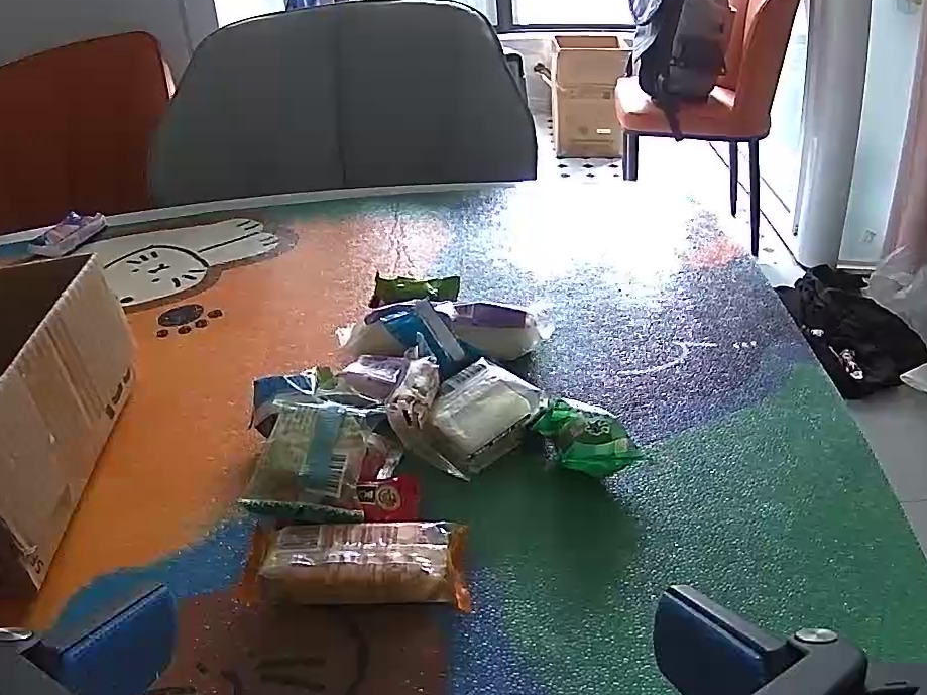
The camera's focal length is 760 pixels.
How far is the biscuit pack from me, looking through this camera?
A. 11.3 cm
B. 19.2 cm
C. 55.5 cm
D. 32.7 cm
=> D
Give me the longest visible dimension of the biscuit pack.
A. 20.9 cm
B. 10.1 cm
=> B
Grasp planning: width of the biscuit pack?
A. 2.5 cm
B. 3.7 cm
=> B
